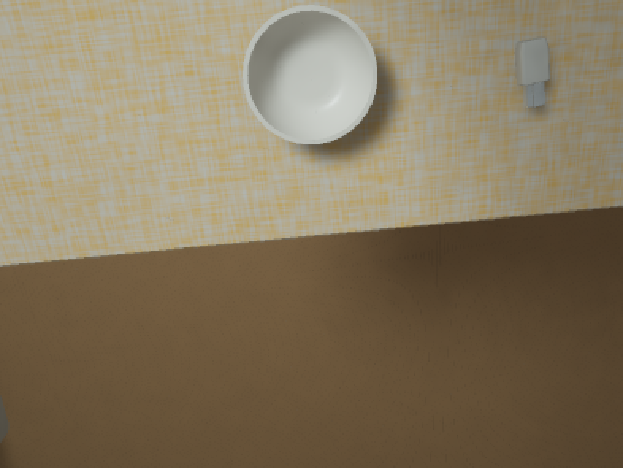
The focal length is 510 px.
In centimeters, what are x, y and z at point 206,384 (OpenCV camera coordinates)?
(-31.0, 44.6, 152.7)

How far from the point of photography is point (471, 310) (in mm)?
1460

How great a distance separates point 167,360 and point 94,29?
130.9 cm

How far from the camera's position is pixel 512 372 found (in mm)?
1549

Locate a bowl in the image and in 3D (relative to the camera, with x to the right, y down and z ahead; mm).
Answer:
[309, 75], at (-1, -101, 321)

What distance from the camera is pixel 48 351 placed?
146.4 cm

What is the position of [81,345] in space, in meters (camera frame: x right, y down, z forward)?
(-0.650, 0.313, 1.460)

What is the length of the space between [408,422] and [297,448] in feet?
1.18

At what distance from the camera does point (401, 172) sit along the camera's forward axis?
352 mm

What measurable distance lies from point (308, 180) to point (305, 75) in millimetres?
71

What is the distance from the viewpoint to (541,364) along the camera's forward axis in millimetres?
1541

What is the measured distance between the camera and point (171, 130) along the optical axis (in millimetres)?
336

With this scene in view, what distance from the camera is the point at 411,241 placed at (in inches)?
53.98

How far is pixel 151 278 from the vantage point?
1.39 metres
